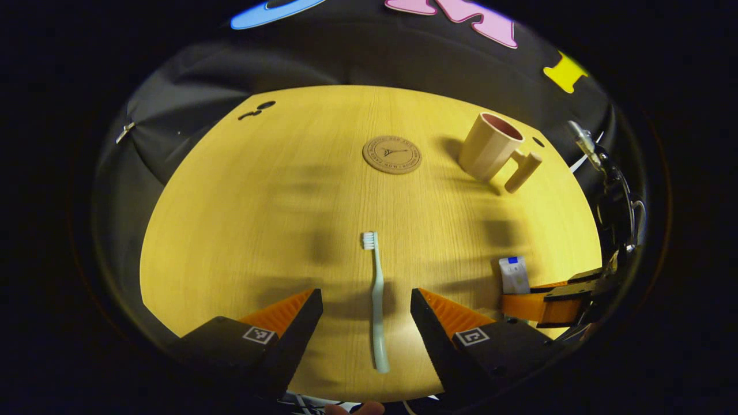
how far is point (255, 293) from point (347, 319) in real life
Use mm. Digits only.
110

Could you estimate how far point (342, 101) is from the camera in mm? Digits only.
348

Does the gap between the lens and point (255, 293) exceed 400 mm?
no

